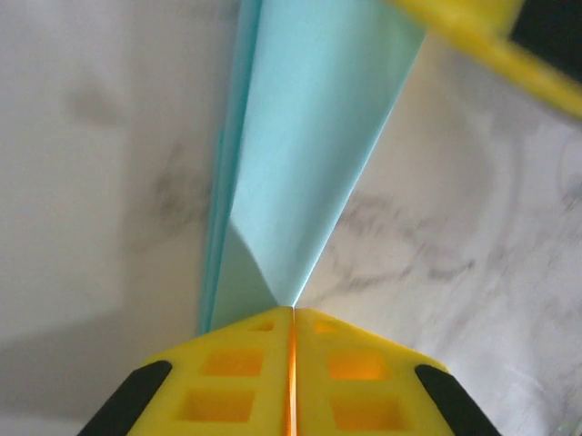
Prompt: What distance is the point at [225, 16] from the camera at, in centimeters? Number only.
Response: 6.8

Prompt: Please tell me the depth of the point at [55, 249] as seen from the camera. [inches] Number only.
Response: 2.4

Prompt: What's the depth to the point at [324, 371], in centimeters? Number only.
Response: 6.1

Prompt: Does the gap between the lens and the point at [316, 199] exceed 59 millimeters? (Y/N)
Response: Y

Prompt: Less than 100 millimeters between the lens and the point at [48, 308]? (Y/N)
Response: Y

